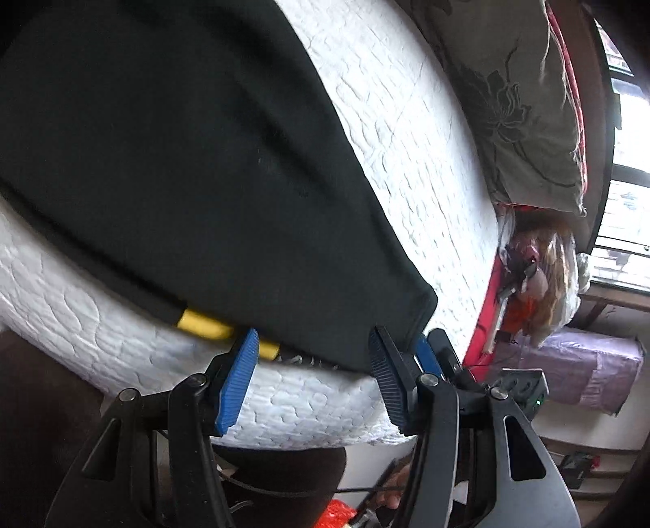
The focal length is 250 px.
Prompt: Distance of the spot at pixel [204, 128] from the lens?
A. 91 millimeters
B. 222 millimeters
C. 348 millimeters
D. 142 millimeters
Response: A.

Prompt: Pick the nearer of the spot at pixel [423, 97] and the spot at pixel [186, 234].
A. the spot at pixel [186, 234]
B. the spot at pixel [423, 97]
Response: A.

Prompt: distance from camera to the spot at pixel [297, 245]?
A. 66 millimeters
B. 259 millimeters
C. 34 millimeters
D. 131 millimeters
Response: D.

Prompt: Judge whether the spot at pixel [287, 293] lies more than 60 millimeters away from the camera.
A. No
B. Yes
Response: B.

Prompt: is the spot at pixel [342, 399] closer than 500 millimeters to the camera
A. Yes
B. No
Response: A.

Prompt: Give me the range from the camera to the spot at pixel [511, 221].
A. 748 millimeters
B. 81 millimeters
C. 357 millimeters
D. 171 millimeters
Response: A.

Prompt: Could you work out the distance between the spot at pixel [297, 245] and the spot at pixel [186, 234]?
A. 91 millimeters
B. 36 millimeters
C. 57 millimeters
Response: C.

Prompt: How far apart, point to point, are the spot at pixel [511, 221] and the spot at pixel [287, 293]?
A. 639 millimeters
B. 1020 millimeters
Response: B.

